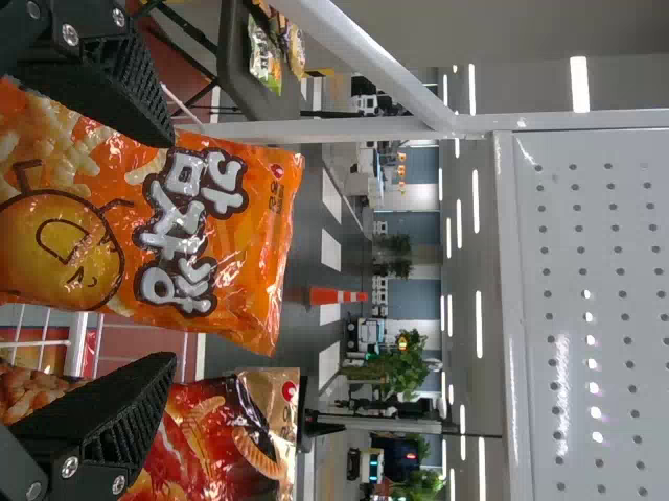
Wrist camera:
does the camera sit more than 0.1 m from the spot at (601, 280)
yes
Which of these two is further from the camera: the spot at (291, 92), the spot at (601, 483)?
the spot at (291, 92)
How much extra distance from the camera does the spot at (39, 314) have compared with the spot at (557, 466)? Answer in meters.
0.042 m
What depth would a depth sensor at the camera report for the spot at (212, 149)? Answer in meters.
0.280 m
